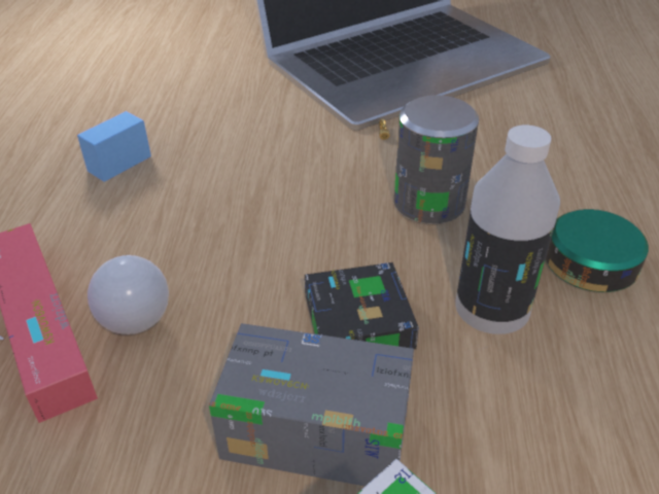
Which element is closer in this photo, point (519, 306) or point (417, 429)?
point (417, 429)

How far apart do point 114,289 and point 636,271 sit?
0.448 m

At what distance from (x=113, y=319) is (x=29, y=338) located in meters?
0.066

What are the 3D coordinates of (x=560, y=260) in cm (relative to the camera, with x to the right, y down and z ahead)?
(20.8, 1.3, 63.0)

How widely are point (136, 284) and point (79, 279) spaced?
12.1 cm

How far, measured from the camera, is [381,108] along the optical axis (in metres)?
0.855

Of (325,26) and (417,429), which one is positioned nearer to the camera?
(417,429)

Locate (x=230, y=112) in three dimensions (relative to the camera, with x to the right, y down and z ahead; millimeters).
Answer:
(-126, -170, 874)

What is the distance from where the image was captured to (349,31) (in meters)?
1.020

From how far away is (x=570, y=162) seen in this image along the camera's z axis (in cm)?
78.6

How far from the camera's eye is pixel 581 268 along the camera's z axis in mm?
615

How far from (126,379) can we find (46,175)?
0.326 metres

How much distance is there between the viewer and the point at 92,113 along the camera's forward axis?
87.5cm

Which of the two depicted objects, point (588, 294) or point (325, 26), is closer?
point (588, 294)

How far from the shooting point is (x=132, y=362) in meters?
0.570

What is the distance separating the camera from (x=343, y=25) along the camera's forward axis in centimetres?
101.1

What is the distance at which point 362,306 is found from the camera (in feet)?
1.898

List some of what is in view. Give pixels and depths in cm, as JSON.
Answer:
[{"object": "can", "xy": [596, 250], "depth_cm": 62.0}, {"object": "box", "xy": [361, 306], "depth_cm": 57.9}]
